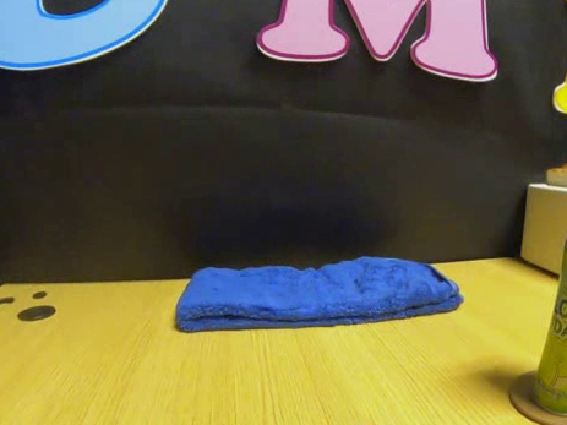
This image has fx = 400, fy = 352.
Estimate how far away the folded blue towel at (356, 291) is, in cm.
43.4
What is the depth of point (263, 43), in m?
0.44
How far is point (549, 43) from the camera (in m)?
0.52
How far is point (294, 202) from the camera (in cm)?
54.4
